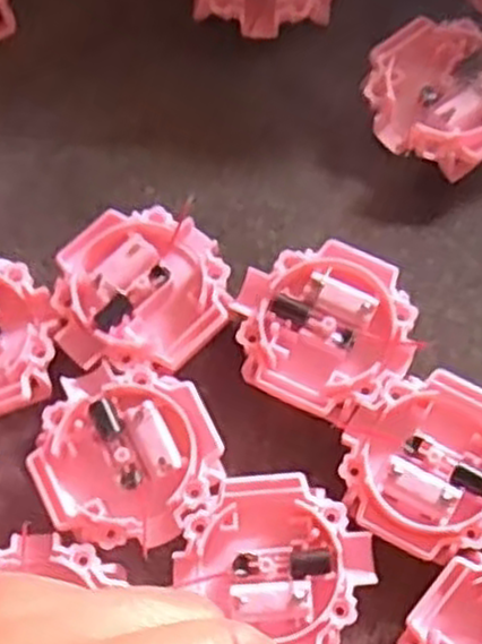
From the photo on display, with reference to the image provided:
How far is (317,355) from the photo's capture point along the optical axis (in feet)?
0.847

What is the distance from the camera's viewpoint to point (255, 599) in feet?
0.740

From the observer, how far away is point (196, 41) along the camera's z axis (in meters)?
0.320

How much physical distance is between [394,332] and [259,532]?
0.073 meters

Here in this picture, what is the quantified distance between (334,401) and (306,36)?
13.8cm

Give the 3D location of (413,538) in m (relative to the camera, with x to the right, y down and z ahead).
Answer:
(0.049, 0.061, 0.232)

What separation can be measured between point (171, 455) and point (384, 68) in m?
0.147

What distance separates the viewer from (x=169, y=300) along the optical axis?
272 mm

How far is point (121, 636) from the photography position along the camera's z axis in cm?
15.4

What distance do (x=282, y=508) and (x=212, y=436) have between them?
2.9cm

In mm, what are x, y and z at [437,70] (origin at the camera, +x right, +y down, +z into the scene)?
(65, -82, 292)

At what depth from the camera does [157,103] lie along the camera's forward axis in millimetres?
311

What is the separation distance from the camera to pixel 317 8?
0.311 meters

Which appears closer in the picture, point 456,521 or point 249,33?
point 456,521

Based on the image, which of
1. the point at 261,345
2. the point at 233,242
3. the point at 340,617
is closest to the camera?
the point at 340,617

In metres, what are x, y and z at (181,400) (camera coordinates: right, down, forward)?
(-0.017, 0.023, 0.251)

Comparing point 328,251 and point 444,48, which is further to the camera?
point 444,48

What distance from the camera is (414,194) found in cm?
29.0

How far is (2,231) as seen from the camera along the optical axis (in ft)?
0.962

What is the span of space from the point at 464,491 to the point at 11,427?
0.139m

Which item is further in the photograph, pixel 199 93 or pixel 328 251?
pixel 199 93

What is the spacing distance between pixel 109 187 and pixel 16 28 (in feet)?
0.227

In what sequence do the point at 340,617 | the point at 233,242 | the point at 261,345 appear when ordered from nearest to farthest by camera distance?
the point at 340,617 < the point at 261,345 < the point at 233,242
